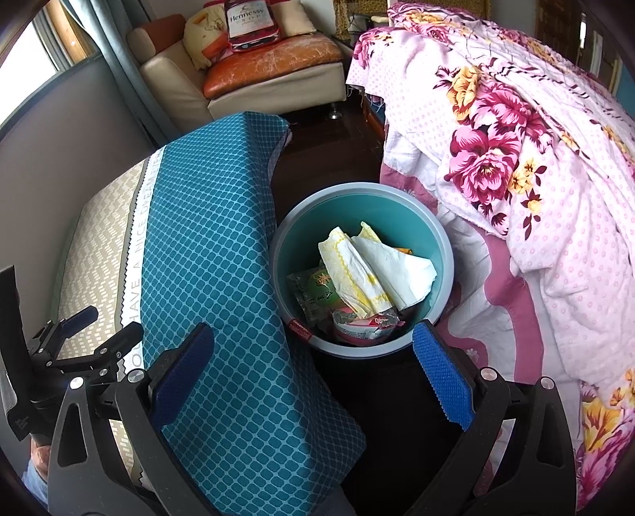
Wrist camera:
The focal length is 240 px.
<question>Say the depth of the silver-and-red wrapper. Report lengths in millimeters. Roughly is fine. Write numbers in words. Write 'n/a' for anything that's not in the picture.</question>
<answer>two hundred eighty-five millimetres</answer>
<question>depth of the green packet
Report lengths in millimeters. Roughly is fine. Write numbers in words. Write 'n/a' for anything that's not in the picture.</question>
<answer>three hundred twenty-six millimetres</answer>
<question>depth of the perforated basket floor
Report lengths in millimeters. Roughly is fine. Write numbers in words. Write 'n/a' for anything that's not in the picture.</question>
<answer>n/a</answer>
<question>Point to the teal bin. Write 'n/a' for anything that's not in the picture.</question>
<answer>(445,254)</answer>
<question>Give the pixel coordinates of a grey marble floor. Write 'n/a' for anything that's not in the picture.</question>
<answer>n/a</answer>
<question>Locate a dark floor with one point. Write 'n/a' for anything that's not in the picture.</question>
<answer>(326,151)</answer>
